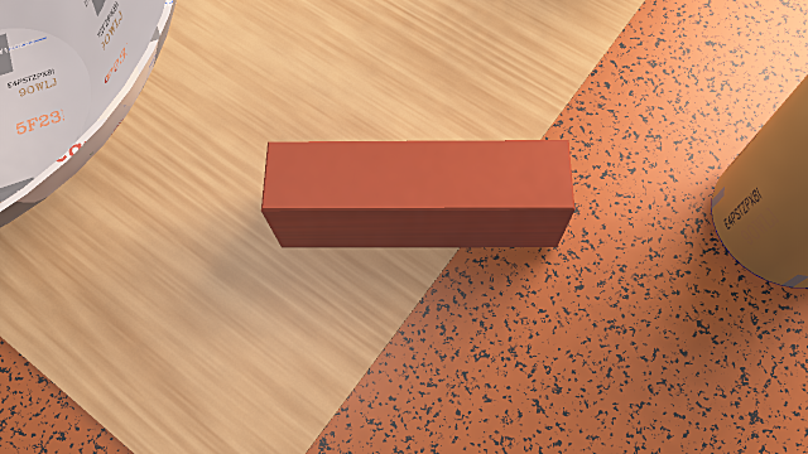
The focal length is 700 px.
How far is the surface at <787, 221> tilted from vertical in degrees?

Approximately 0 deg

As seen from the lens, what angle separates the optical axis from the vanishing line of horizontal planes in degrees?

Approximately 68 deg

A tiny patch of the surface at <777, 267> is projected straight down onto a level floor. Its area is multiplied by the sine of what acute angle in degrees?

Approximately 0 deg

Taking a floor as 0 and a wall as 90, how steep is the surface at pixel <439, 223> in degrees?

Approximately 90 deg

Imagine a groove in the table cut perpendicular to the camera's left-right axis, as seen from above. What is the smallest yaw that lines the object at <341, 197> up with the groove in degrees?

Approximately 84 deg

